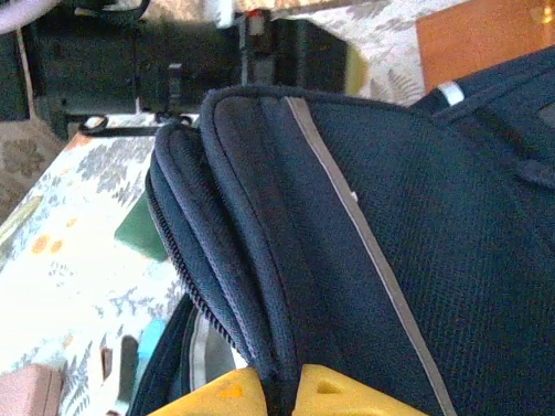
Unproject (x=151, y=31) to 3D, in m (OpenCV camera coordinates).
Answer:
(-0.068, -0.095, 0.234)

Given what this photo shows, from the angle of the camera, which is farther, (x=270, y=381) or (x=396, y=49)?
(x=396, y=49)

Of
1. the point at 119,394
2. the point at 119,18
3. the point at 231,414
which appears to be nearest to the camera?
the point at 231,414

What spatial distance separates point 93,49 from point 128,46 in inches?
0.69

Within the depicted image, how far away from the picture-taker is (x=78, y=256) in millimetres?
509

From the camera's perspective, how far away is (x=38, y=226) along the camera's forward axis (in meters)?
0.60

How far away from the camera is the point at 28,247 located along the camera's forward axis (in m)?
0.58

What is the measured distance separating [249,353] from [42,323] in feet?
1.52

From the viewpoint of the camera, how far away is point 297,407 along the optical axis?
71 millimetres

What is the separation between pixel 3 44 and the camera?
0.20 m

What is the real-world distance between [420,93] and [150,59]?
267 mm

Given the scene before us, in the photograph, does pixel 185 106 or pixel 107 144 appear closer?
pixel 185 106

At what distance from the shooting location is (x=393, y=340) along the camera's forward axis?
0.399 ft

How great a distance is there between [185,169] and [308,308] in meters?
0.05

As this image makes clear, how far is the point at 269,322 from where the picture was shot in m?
0.09

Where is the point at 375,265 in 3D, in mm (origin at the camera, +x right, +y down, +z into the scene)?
(30, 18, 132)

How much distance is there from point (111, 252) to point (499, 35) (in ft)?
1.45

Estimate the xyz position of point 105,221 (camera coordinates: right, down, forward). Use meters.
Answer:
(-0.212, 0.016, 0.528)

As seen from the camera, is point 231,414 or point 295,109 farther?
point 295,109

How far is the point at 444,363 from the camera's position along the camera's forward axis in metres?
0.13

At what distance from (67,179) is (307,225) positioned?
61.4 cm

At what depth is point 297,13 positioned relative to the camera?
64.0cm

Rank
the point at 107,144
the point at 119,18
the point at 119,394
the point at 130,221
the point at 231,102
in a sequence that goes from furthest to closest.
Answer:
the point at 107,144, the point at 130,221, the point at 119,394, the point at 119,18, the point at 231,102
